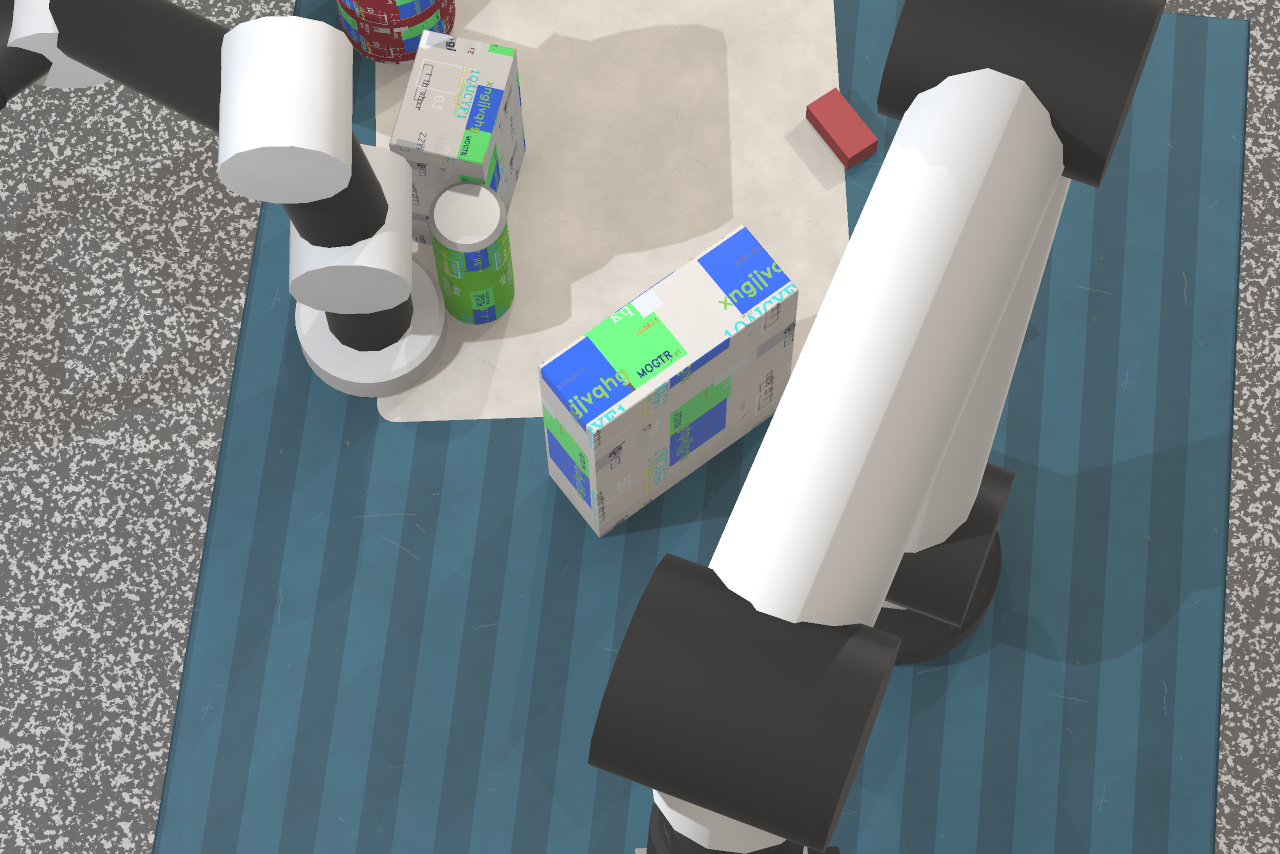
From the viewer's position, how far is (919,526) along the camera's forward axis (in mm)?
1969

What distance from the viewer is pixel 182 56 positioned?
76.01 inches

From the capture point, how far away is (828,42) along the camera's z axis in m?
2.296

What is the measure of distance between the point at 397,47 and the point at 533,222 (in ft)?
0.537

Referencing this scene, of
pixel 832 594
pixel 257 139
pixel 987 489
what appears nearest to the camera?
pixel 832 594

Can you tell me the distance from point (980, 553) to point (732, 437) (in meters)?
0.244

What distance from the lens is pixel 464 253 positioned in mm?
2097

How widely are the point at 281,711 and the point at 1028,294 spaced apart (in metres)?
0.656

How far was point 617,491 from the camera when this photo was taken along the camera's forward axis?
209.8 cm

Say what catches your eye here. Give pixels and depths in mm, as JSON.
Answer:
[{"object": "block", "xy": [841, 128], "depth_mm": 2250}]

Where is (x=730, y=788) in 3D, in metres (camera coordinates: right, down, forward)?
(0.042, 0.168, 1.436)

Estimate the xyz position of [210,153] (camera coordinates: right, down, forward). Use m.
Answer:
(-0.445, -0.283, 3.207)

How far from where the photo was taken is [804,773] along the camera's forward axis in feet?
4.661

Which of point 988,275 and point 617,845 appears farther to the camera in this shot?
point 617,845

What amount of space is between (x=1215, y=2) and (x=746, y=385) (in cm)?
134.9

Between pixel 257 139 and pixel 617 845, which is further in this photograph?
pixel 617 845

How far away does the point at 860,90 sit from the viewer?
7.488 ft

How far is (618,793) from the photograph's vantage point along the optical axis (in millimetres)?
2092
